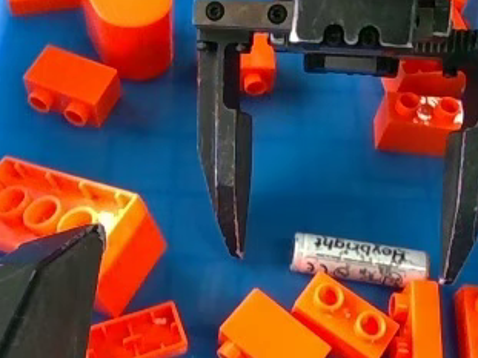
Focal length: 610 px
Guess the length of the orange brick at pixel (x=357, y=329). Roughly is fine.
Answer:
About 3 cm
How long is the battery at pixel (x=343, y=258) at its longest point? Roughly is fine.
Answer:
About 4 cm
